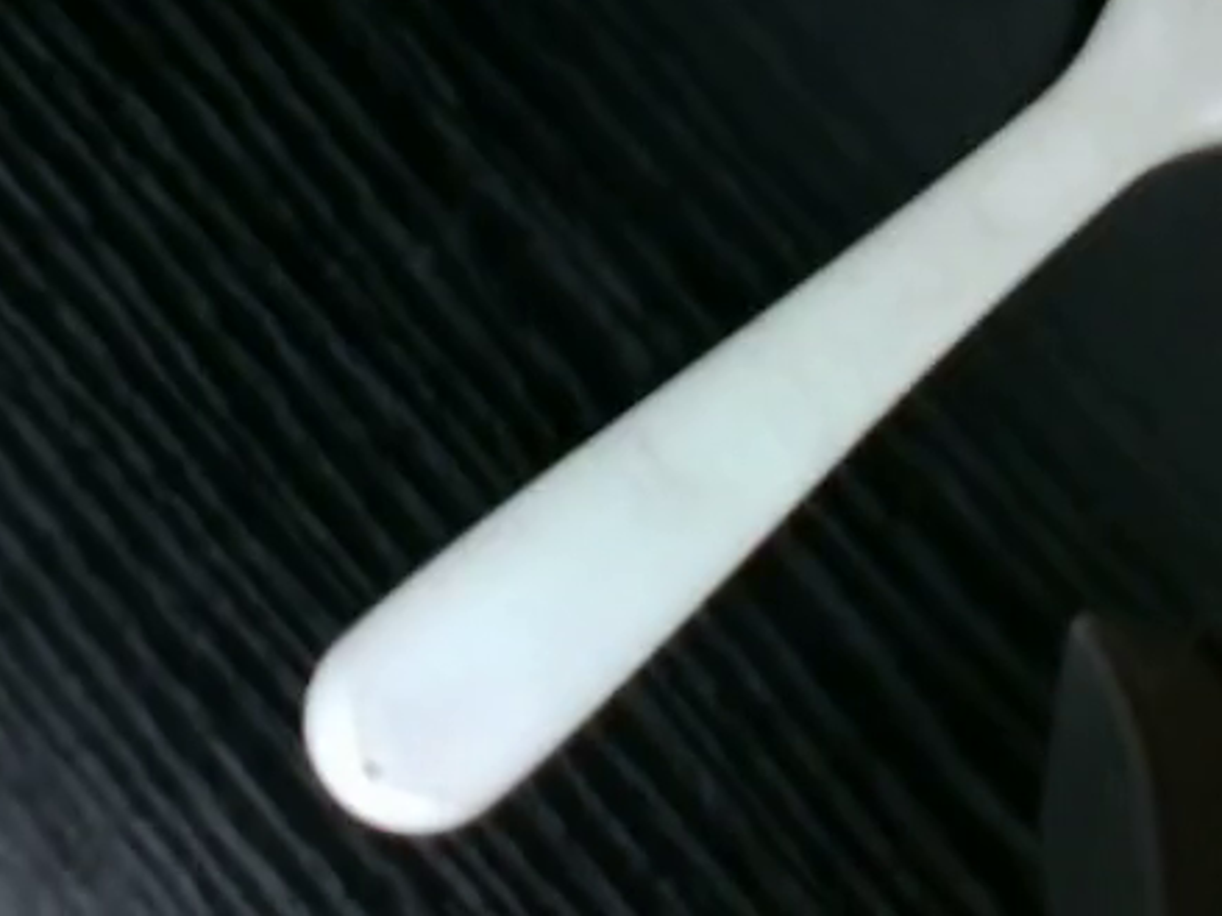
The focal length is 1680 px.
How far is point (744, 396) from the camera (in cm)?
17.5
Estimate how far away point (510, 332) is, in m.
0.18
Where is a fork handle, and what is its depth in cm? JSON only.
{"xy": [494, 652], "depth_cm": 17.5}
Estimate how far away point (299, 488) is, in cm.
17.7
